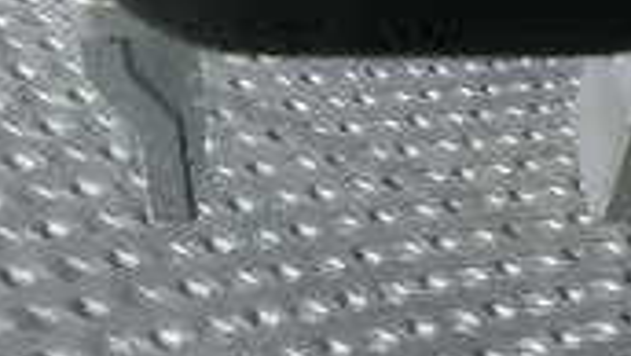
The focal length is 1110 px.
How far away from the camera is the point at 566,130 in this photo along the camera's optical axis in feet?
1.338

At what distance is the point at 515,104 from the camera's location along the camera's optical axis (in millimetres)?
413

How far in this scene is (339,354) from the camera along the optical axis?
0.292m

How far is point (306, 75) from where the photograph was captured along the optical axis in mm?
390

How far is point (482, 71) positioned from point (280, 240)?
0.143 metres

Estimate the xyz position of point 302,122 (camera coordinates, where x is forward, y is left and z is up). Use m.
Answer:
(0.366, 0.004, 0.018)

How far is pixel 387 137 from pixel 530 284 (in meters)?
0.072

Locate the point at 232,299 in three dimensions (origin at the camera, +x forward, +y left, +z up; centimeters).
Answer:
(29.4, 2.2, -3.2)

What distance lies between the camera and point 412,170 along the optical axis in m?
0.362

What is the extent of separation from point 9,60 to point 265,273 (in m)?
0.111

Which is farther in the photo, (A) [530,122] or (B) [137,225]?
(A) [530,122]

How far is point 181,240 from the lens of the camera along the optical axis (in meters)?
0.306

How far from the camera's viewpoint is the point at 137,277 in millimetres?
291

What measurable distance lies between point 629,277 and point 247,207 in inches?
4.85

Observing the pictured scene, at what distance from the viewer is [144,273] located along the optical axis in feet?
0.960

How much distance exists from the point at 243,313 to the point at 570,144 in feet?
0.533

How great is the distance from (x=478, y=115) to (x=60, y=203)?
0.164 metres

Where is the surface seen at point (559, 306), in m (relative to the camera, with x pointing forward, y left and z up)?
(0.329, -0.072, -0.038)

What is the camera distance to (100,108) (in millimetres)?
341
